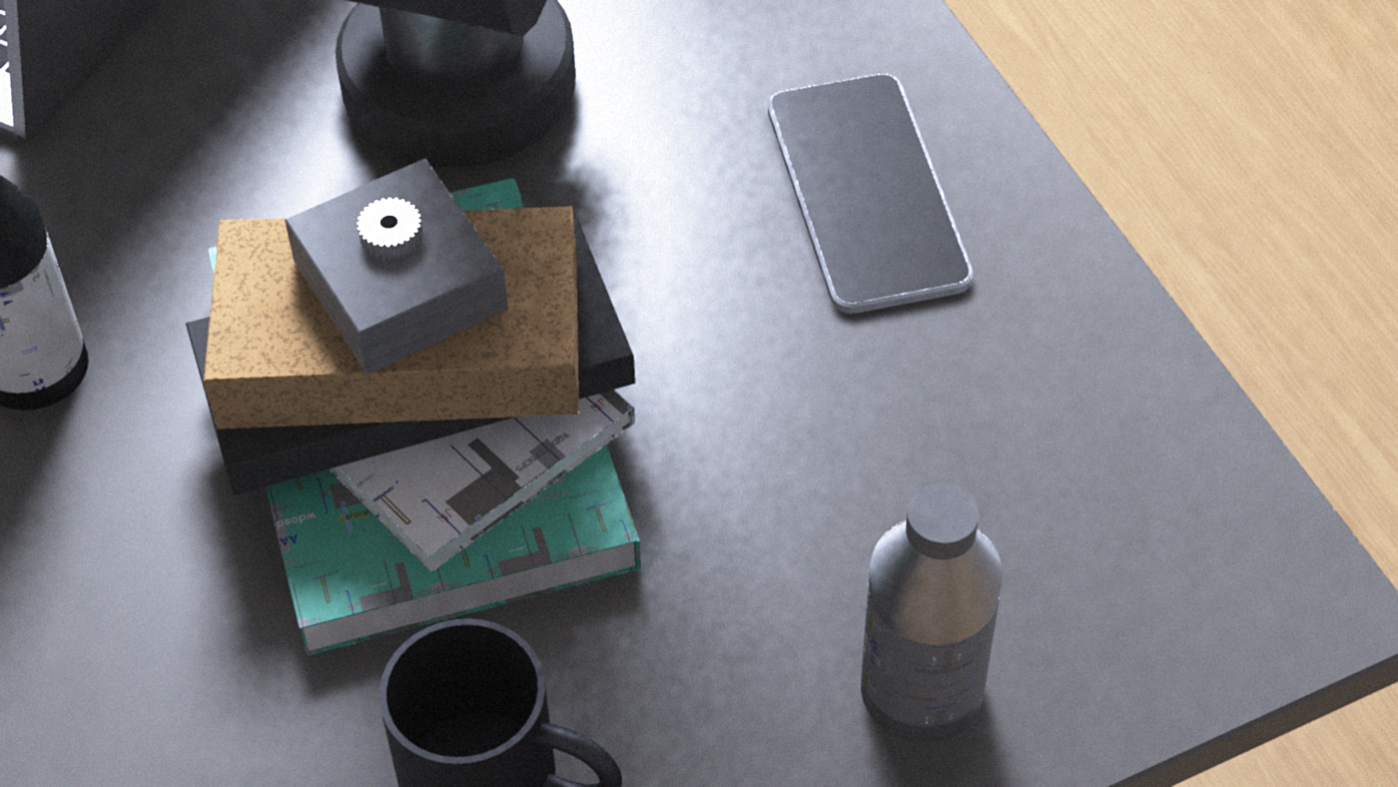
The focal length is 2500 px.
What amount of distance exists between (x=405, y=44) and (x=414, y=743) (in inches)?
15.50

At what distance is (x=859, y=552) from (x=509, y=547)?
0.555ft

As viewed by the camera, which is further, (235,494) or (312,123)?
(312,123)

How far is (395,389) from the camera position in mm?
1159

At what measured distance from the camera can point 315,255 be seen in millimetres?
1150

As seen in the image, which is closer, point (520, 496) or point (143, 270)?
point (520, 496)

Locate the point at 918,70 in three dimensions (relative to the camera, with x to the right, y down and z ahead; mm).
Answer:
(123, -181, 1399)

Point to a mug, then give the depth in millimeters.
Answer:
(476, 712), 1153 millimeters

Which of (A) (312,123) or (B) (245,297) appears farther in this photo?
(A) (312,123)

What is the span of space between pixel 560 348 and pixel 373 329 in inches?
3.47

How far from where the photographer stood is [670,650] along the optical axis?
3.861ft

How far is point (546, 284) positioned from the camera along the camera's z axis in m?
1.18

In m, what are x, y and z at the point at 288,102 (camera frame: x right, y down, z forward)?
(-0.229, -0.162, 1.391)

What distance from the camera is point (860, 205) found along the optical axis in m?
1.33

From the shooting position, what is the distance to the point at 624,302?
4.274ft

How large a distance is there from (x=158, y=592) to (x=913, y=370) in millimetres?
391

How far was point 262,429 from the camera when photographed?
1178 millimetres

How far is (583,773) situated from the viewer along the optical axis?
113.9cm

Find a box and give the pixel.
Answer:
[401, 289]
